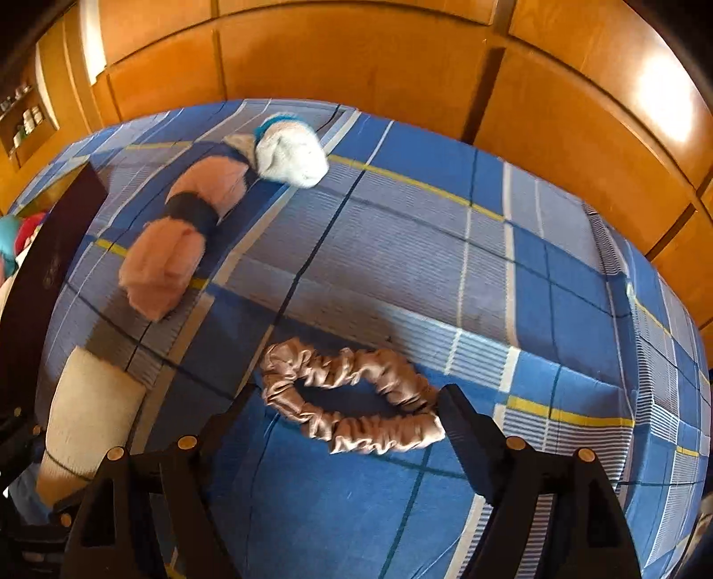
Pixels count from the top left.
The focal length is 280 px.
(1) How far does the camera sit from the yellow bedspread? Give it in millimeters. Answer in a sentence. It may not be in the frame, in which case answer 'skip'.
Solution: skip
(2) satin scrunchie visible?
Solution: yes
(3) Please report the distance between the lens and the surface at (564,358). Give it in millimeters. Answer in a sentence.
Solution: The depth of the surface at (564,358) is 146 millimetres.
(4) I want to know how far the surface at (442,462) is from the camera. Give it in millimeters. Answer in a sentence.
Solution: The surface at (442,462) lies at roughly 114 millimetres from the camera.
